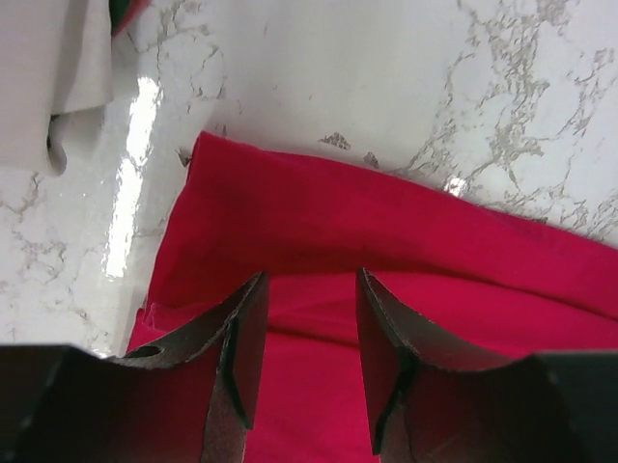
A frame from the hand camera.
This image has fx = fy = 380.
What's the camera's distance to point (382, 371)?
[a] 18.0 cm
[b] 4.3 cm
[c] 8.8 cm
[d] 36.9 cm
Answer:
c
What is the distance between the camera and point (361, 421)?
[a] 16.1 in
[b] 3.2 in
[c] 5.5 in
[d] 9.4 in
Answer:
d
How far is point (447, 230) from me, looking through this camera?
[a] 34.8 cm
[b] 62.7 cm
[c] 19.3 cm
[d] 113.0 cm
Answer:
c
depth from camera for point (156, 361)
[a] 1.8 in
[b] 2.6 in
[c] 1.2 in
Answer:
b
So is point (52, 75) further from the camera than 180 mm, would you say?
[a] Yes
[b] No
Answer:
b
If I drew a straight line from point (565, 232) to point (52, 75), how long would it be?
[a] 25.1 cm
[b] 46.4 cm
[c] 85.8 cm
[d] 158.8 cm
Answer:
a
